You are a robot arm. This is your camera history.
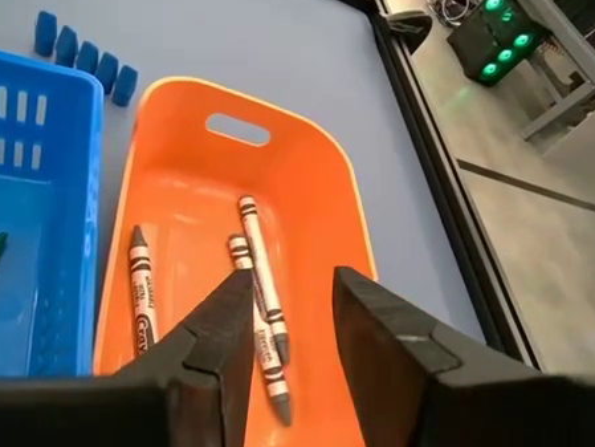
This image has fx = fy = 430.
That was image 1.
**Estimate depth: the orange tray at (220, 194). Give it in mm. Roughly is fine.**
About 235 mm.

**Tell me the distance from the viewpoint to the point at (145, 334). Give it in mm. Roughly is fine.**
About 168 mm.

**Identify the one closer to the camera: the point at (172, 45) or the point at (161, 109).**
The point at (161, 109).

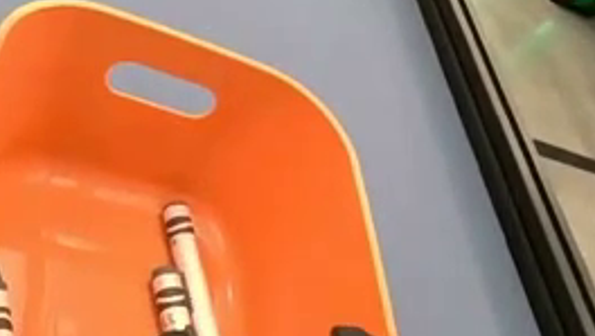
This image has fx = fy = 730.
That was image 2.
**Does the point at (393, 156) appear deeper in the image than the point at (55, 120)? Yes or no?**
Yes.

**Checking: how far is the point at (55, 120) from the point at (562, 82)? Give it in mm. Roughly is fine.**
About 2855 mm.

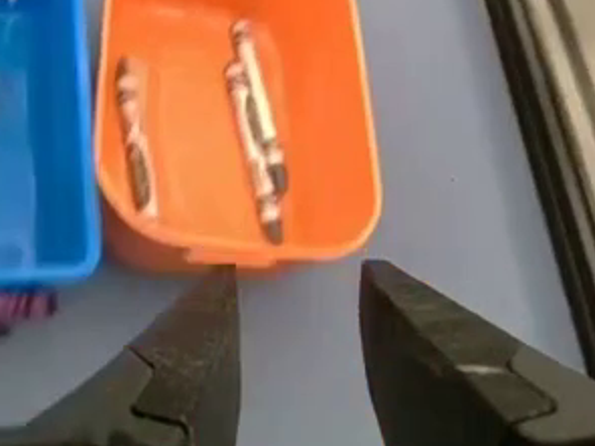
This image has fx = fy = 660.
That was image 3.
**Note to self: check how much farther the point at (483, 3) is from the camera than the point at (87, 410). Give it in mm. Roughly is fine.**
About 362 mm.

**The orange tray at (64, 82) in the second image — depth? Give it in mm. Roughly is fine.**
About 200 mm.

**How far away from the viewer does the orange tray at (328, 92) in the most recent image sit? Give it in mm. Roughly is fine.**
About 284 mm.

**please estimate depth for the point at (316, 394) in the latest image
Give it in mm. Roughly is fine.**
About 270 mm.

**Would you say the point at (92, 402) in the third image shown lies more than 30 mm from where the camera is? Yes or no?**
Yes.

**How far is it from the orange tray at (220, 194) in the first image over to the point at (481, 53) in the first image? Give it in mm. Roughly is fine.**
About 3493 mm.

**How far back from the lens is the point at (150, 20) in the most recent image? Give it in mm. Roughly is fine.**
About 301 mm.

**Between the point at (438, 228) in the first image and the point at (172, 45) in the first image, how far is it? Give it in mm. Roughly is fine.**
About 233 mm.

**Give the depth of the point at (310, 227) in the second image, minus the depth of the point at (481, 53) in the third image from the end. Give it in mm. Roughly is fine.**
-3013 mm.

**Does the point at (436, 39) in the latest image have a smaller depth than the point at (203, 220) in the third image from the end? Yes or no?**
No.

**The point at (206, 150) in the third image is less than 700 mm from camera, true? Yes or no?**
Yes.

